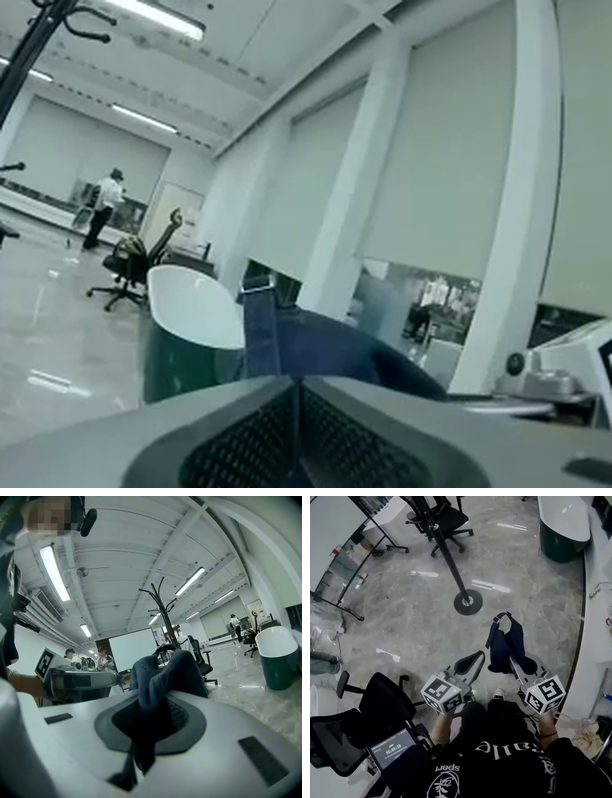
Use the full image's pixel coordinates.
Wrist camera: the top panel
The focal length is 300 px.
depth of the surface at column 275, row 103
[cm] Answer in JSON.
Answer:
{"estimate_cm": 332.0}
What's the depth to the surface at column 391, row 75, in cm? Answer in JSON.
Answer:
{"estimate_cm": 162.8}
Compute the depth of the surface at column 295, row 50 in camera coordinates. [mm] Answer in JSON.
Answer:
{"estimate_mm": 2510}
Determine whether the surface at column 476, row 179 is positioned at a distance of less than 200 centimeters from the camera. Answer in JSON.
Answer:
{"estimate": true}
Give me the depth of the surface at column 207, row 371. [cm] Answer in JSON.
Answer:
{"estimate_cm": 149.2}
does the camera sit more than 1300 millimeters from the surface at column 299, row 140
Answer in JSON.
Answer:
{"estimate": true}
